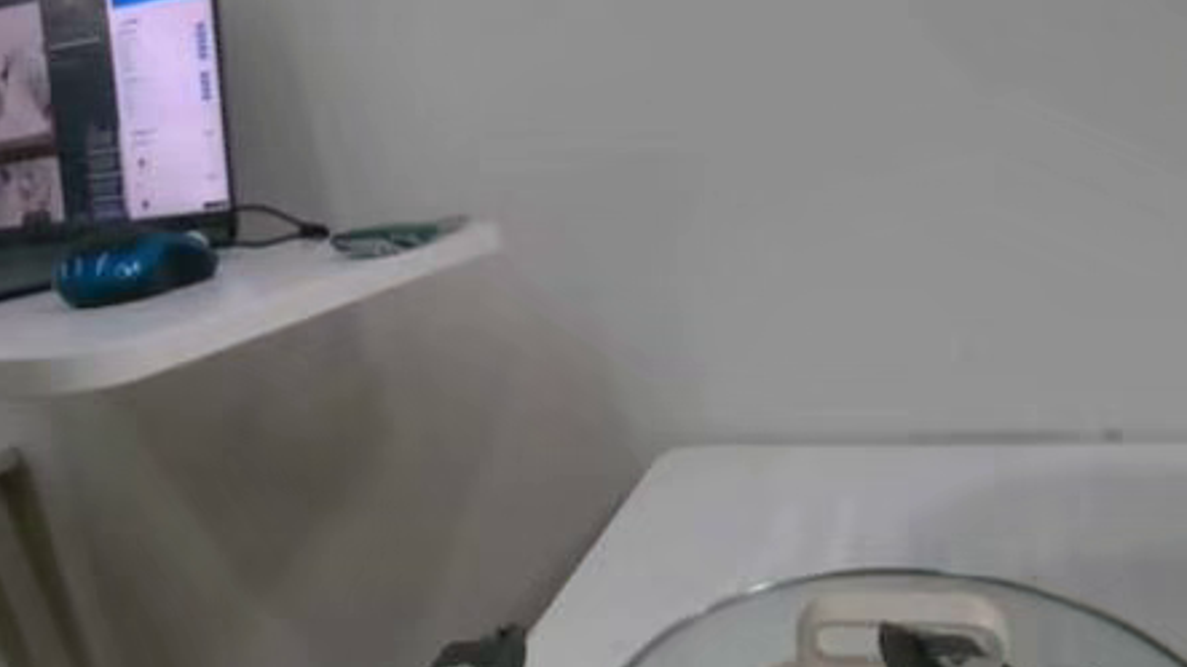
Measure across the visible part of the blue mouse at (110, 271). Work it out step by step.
Actual size: about 8.3 cm
Opposite edges: (54, 284), (213, 249)
Apparent size = sqrt((213 - 54)^2 + (284 - 249)^2) = 163 px
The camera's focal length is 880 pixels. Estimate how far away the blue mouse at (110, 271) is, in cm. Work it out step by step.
Distance from the camera = focal length * actual size / apparent size = 880 * 8.3 / 163 = 44.8 cm
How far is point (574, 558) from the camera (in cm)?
85.7
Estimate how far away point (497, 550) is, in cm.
88.1
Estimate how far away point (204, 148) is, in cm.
71.2
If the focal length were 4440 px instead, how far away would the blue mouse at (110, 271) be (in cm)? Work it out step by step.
Distance from the camera = focal length * actual size / apparent size = 4440 * 8.3 / 163 = 226.1 cm
